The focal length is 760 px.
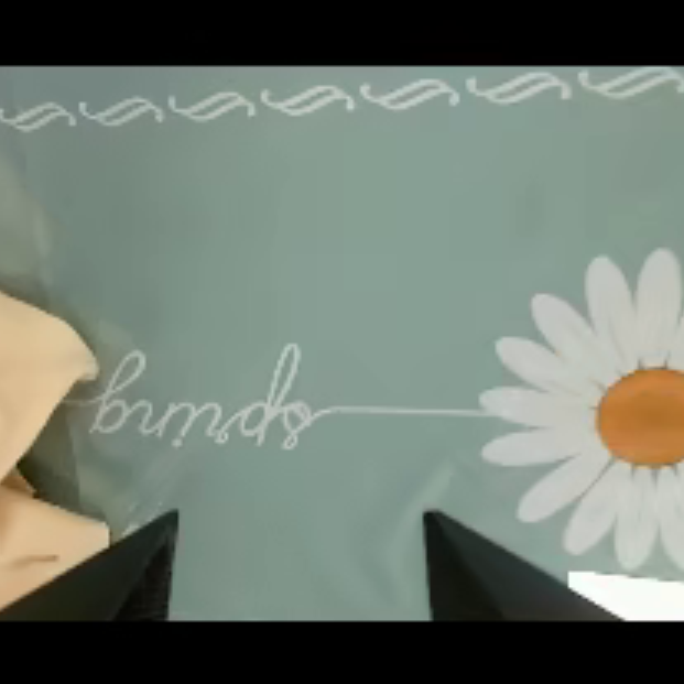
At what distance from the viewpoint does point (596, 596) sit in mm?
302

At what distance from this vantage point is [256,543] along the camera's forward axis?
32.1 cm

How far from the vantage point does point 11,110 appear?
290 mm

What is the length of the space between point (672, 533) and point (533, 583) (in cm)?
16.6

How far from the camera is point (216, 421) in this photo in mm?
308

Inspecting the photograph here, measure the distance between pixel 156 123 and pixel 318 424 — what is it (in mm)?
129

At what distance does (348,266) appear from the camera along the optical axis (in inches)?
11.08

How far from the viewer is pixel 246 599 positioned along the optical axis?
1.083 feet

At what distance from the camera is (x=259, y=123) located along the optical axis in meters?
0.275

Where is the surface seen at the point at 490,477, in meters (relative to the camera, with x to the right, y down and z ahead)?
(0.057, 0.052, 0.293)

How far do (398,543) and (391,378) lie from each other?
7.2cm

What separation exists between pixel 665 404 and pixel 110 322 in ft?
0.697

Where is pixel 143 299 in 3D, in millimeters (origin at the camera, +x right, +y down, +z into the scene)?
(-79, -17, 300)

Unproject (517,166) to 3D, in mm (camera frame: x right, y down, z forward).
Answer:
(59, -59, 264)

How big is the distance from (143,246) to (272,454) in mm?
98

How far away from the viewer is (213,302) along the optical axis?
295 millimetres

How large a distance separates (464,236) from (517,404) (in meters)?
0.065

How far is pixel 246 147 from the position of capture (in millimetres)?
278
